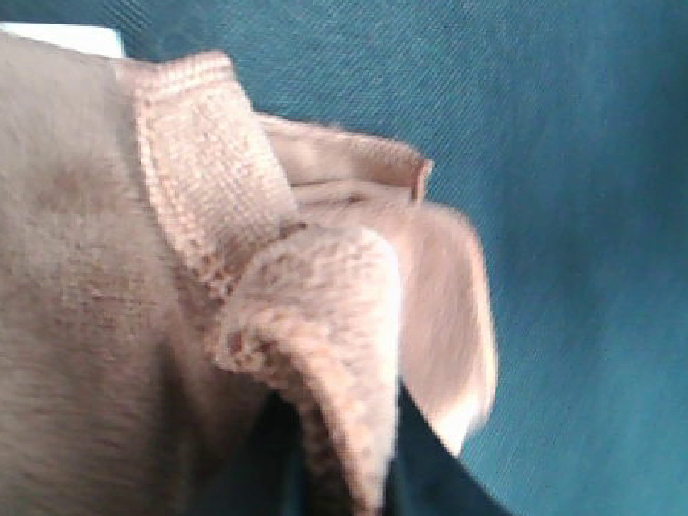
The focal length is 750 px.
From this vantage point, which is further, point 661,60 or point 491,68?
point 661,60

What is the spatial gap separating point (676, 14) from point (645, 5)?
0.084ft

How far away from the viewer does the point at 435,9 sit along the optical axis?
0.844 ft

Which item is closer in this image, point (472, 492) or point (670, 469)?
point (472, 492)

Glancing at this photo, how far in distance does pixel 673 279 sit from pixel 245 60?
0.23 metres

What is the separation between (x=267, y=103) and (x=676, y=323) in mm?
229

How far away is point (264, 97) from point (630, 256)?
7.43 inches

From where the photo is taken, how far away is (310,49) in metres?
0.22

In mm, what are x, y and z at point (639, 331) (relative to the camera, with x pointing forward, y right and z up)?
(327, 126, -31)

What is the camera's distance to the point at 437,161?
25.5 cm

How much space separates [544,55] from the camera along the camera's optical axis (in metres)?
0.29

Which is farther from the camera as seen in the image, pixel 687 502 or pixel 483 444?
pixel 687 502

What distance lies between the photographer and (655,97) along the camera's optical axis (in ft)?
1.12

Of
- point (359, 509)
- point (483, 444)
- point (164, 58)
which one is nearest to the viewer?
point (359, 509)

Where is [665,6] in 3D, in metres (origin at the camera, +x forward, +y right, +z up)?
(0.348, 0.148, 0.116)

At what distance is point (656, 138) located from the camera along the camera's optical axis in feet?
1.12

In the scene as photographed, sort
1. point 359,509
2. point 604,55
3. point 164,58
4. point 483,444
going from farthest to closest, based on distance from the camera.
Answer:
1. point 604,55
2. point 483,444
3. point 164,58
4. point 359,509

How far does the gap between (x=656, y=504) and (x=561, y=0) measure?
0.703 feet

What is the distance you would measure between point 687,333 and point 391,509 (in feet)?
1.00

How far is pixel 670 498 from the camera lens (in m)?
0.34

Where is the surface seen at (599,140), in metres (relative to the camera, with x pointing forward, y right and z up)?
(0.315, 0.106, 0.049)

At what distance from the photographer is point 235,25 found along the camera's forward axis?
0.21 m

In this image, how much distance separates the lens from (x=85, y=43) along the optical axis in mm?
181
